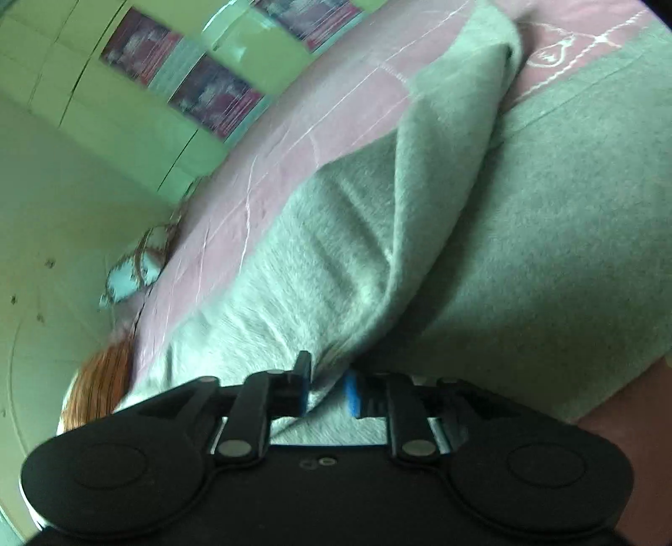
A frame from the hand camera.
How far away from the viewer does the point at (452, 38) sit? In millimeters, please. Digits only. 277
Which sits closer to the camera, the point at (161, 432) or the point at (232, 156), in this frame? point at (161, 432)
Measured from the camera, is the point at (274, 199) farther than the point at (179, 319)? Nope.
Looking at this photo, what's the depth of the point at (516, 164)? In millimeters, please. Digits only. 136
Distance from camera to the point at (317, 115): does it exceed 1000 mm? Nope.
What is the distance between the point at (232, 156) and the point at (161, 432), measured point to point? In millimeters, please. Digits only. 1120
